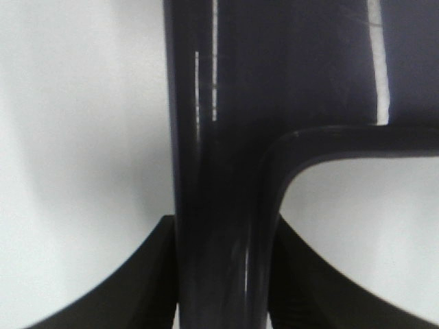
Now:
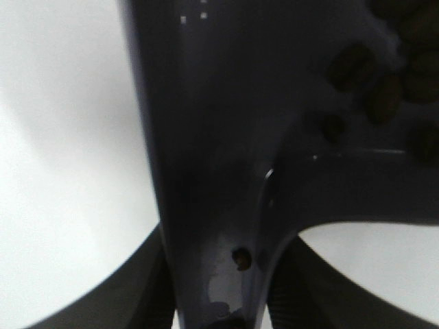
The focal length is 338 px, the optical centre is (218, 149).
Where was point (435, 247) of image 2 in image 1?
[380, 279]
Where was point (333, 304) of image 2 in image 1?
on the gripper
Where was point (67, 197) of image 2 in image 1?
[69, 241]
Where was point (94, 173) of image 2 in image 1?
[105, 213]
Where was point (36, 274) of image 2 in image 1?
out of view
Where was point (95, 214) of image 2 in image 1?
[91, 261]
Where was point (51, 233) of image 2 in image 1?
[35, 288]
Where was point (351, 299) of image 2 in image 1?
on the gripper
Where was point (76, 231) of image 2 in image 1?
[63, 284]
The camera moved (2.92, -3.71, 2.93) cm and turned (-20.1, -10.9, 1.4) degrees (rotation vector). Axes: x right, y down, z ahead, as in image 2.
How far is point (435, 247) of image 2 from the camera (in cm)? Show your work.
In image 1: (380, 279)
Lens distortion: small
Without the rotation = (380, 279) rotated by (20.1, 10.9, -1.4) degrees = (455, 157)
Parallax in y = 157 - 247 = -90 px
Pixels from centre = 157 - 149 = 8 px
Depth = (focal length * move down - pixels from centre * move ahead) / parallax = (338 * (-3.71) - 8 * 2.93) / (-90) = (-1253.98 - 23.44) / (-90) = -1277.42 / (-90) = 14.2 cm
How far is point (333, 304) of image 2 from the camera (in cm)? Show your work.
In image 1: it moves with the camera, so can't triangulate
Estimated depth: about 6.9 cm
